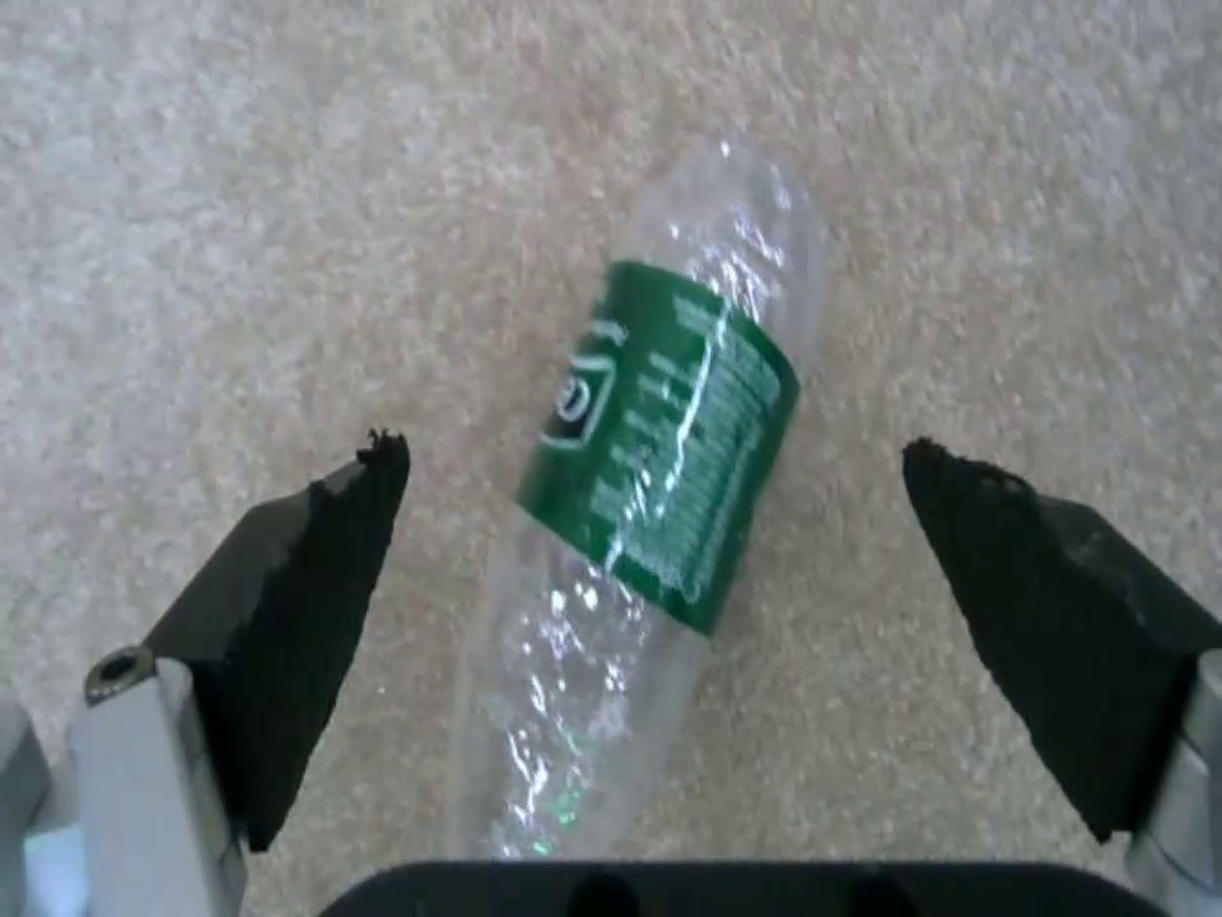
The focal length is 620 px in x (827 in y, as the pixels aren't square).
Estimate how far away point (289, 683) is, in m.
0.084
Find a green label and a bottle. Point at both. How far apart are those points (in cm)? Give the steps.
Green label: pixel (663, 431), depth: about 13.9 cm
Bottle: pixel (583, 657), depth: about 14.5 cm
Gap in the image plane: about 4.3 cm
Depth gap = 14.5 - 13.9 = 0.6 cm
Distance = sqrt(gap in the image plane^2 + depth gap^2) = sqrt(4.3^2 + 0.6^2) = 4.3 cm
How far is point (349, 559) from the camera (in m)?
0.101
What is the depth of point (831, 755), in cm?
18.2
